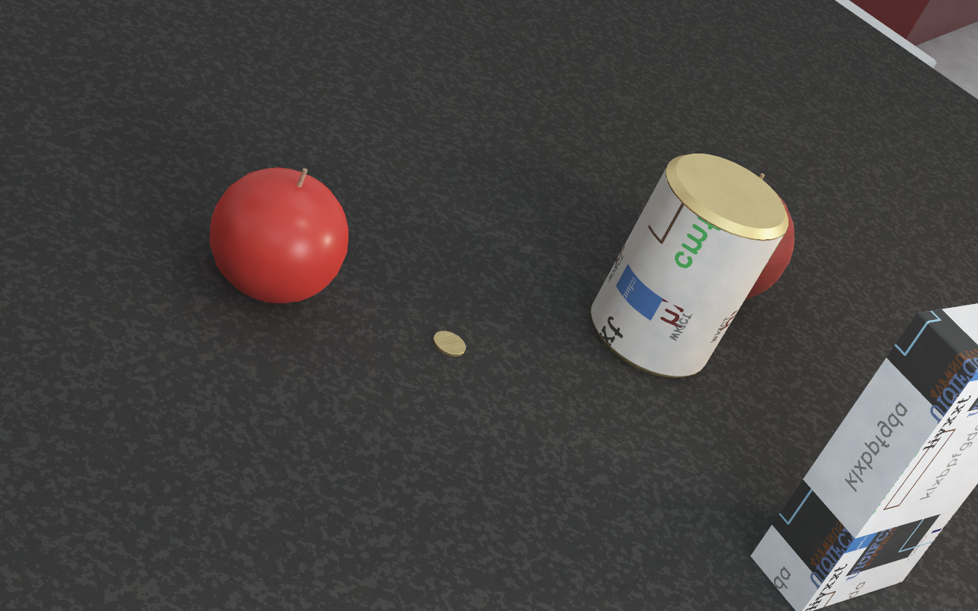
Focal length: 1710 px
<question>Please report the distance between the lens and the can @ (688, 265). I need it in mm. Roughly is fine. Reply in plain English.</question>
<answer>Looks like 920 mm.</answer>
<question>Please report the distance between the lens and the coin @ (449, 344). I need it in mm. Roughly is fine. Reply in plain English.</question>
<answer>Looks like 912 mm.</answer>
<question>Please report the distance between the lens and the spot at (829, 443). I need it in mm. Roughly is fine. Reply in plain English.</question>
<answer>Looks like 827 mm.</answer>
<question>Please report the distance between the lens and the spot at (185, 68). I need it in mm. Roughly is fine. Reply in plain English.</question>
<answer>Looks like 1028 mm.</answer>
